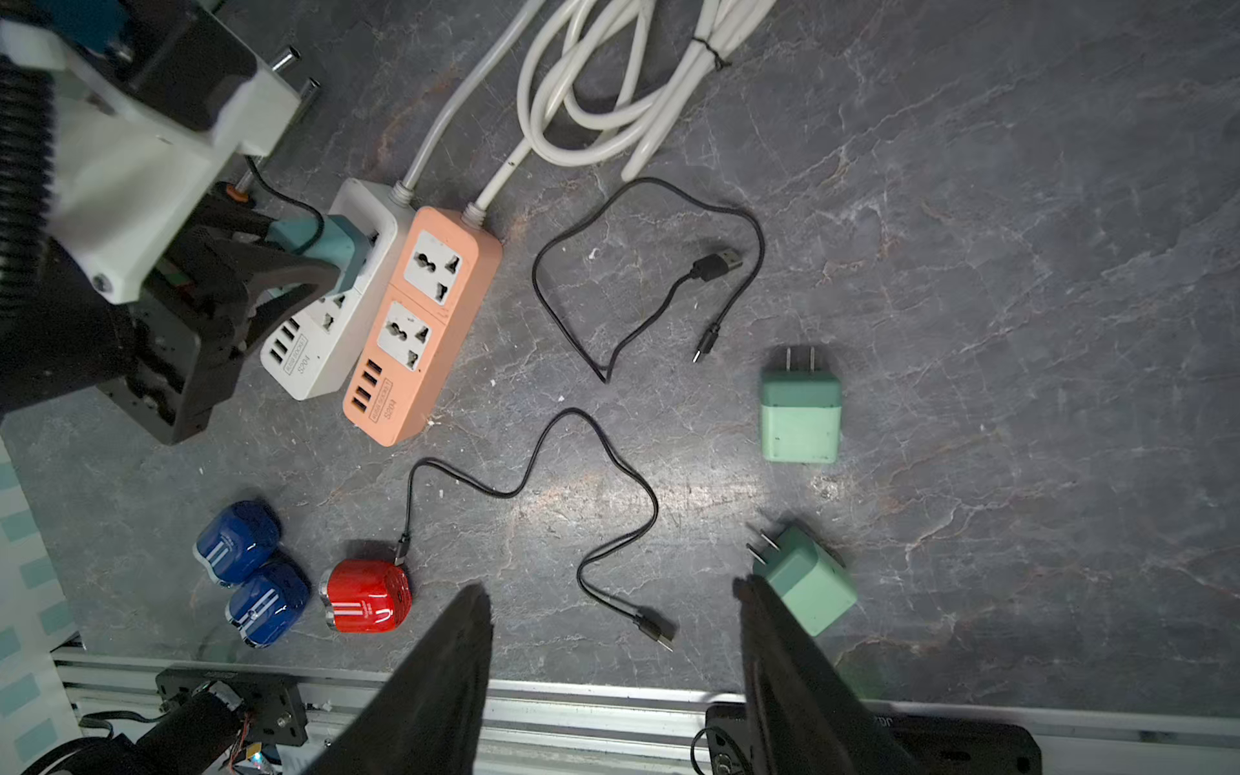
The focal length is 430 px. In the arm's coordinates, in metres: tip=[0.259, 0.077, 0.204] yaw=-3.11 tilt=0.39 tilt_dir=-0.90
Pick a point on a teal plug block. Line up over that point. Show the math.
Teal plug block: pixel (811, 582)
Where the gripper would land: (685, 411)
Error right in the image ≈ 0.079 m
Error up in the image ≈ -0.089 m
Image right, in the arm's axes = (cos(yaw), sin(yaw)) = (cos(-3.11), sin(-3.11)) = (-1.000, -0.032)
Image up, in the arm's axes = (-sin(yaw), cos(yaw)) = (0.032, -1.000)
Move = error right * image right + error up * image up = 0.079 * (-1.000, -0.032) + (-0.089) * (0.032, -1.000) = (-0.082, 0.086) m
Goal = tip + move = (0.259, 0.077) + (-0.082, 0.086) = (0.177, 0.163) m
Distance to move = sqrt((-0.082)^2 + 0.086^2) = 0.119 m
Lined up before moving (within 0.02 m)? 0.119 >= 0.02, so no
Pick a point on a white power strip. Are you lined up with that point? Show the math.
White power strip: pixel (312, 351)
Where the gripper would land: (685, 411)
Error right in the image ≈ -0.265 m
Error up in the image ≈ 0.032 m
Image right, in the arm's axes = (cos(yaw), sin(yaw)) = (cos(-3.11), sin(-3.11)) = (-1.000, -0.032)
Image up, in the arm's axes = (-sin(yaw), cos(yaw)) = (0.032, -1.000)
Move = error right * image right + error up * image up = -0.265 * (-1.000, -0.032) + 0.032 * (0.032, -1.000) = (0.266, -0.024) m
Goal = tip + move = (0.259, 0.077) + (0.266, -0.024) = (0.525, 0.053) m
Distance to move = sqrt(0.266^2 + (-0.024)^2) = 0.267 m
Lined up (within 0.02 m)? 0.267 >= 0.02, so no
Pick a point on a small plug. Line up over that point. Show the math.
Small plug: pixel (721, 262)
Where the gripper would land: (685, 411)
Error right in the image ≈ 0.020 m
Error up in the image ≈ 0.086 m
Image right, in the arm's axes = (cos(yaw), sin(yaw)) = (cos(-3.11), sin(-3.11)) = (-1.000, -0.032)
Image up, in the arm's axes = (-sin(yaw), cos(yaw)) = (0.032, -1.000)
Move = error right * image right + error up * image up = 0.020 * (-1.000, -0.032) + 0.086 * (0.032, -1.000) = (-0.017, -0.087) m
Goal = tip + move = (0.259, 0.077) + (-0.017, -0.087) = (0.242, -0.010) m
Distance to move = sqrt((-0.017)^2 + (-0.087)^2) = 0.089 m
Lined up before moving (within 0.02 m)? 0.089 >= 0.02, so no
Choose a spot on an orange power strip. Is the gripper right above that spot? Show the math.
Orange power strip: pixel (449, 256)
Where the gripper would land: (685, 411)
Error right in the image ≈ -0.146 m
Error up in the image ≈ 0.092 m
Image right, in the arm's axes = (cos(yaw), sin(yaw)) = (cos(-3.11), sin(-3.11)) = (-1.000, -0.032)
Image up, in the arm's axes = (-sin(yaw), cos(yaw)) = (0.032, -1.000)
Move = error right * image right + error up * image up = -0.146 * (-1.000, -0.032) + 0.092 * (0.032, -1.000) = (0.149, -0.087) m
Goal = tip + move = (0.259, 0.077) + (0.149, -0.087) = (0.408, -0.010) m
Distance to move = sqrt(0.149^2 + (-0.087)^2) = 0.173 m
Lined up (within 0.02 m)? 0.173 >= 0.02, so no
